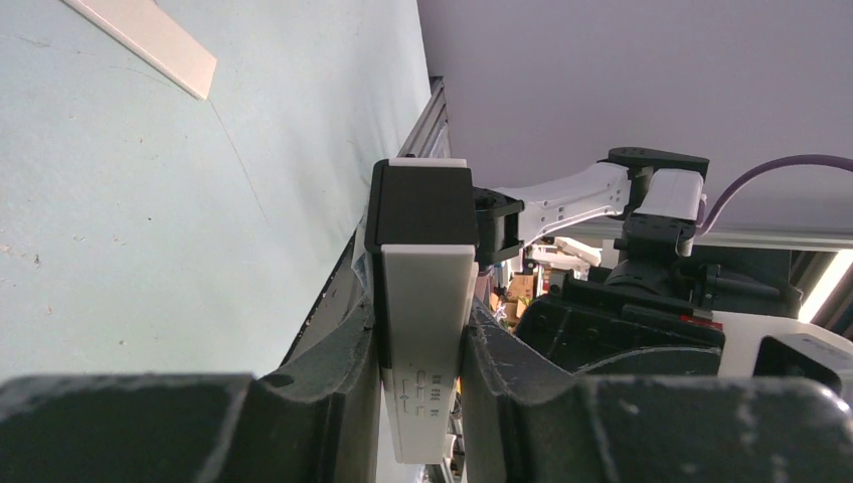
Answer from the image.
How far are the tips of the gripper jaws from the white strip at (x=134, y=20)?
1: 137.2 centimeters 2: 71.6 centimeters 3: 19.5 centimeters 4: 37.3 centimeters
3
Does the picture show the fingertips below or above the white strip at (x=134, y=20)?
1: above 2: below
2
